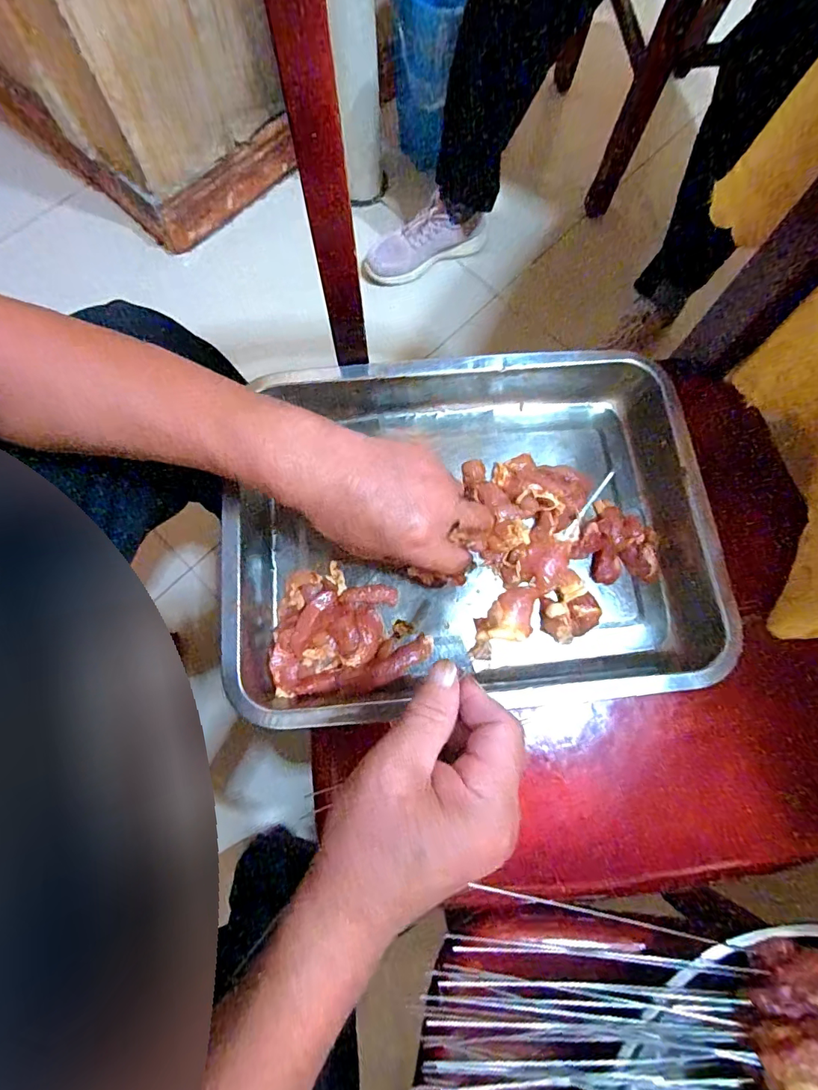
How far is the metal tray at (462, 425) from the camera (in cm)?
35.3
